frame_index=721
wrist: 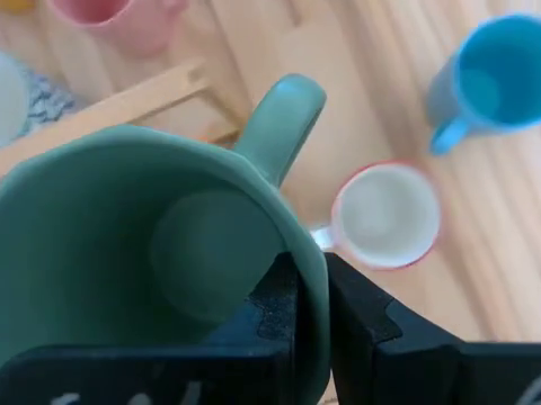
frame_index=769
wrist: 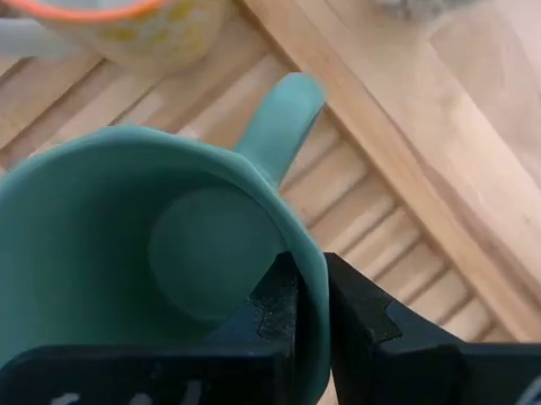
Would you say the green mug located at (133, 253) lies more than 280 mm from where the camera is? nope
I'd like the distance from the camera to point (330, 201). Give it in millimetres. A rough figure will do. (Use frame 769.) 221
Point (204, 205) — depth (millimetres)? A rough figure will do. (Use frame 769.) 152
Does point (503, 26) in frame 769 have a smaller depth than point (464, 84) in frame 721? yep
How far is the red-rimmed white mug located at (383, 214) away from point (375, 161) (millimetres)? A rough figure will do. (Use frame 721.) 73
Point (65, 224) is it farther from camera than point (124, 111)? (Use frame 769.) nope
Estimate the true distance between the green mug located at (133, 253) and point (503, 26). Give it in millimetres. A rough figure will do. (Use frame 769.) 246
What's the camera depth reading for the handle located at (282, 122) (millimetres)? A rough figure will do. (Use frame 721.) 99
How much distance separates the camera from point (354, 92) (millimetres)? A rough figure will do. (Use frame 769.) 217
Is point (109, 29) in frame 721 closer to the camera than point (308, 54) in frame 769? nope
